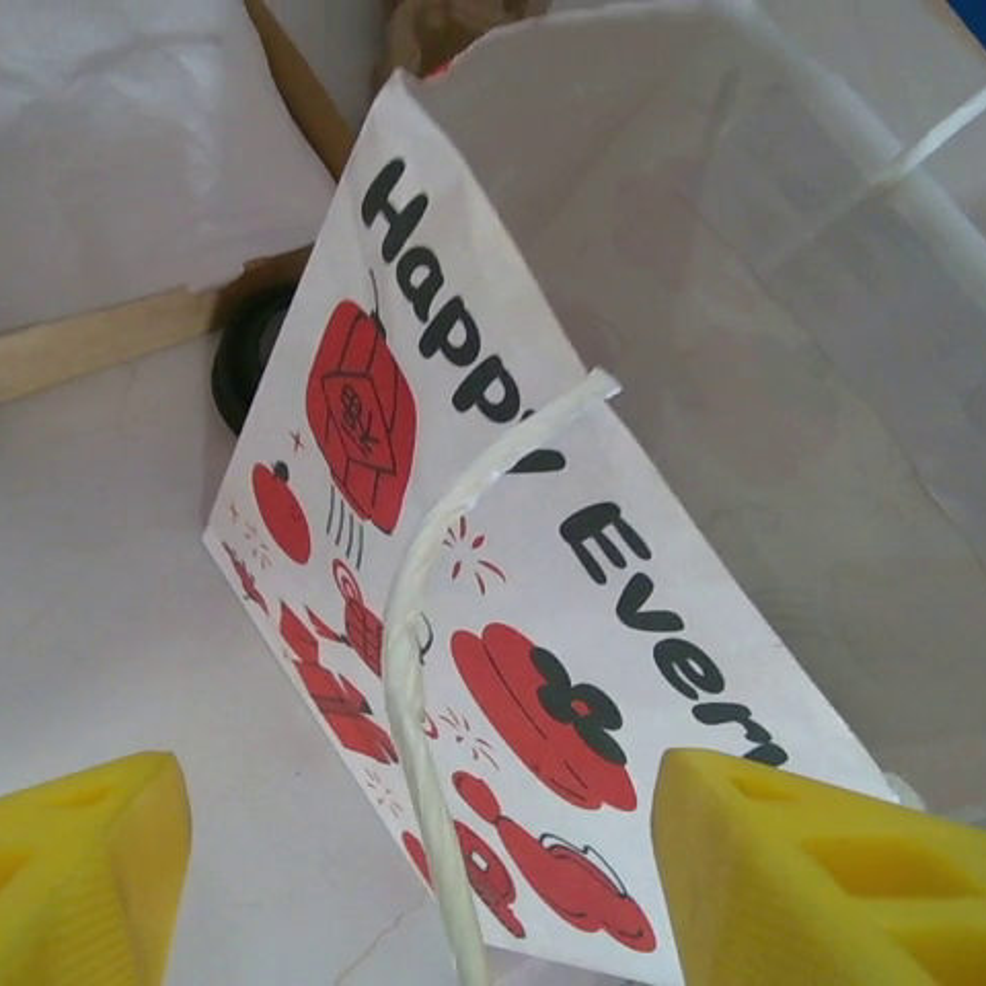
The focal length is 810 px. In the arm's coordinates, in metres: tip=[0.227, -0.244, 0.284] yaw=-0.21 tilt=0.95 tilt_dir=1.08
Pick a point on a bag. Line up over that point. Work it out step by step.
Bag: at (683, 190)
Spot straight below the gripper: (186, 856)
Gap right in the picture ~ 0.098 m
Gap up in the picture ~ 0.169 m
Picture right, in the arm's axes = (cos(yaw), sin(yaw)) = (cos(-0.21), sin(-0.21)) = (0.978, -0.208)
Picture up, in the arm's axes = (-sin(yaw), cos(yaw)) = (0.208, 0.978)
Move = gap right * picture right + gap up * picture up = 0.098 * (0.978, -0.208) + 0.169 * (0.208, 0.978) = (0.131, 0.145) m
Target = tip + move = (0.227, -0.244) + (0.131, 0.145) = (0.358, -0.099) m
Length of the move = sqrt(0.131**2 + 0.145**2) = 0.195 m
Lined up already (within 0.02 m)? 0.195 >= 0.02, so no
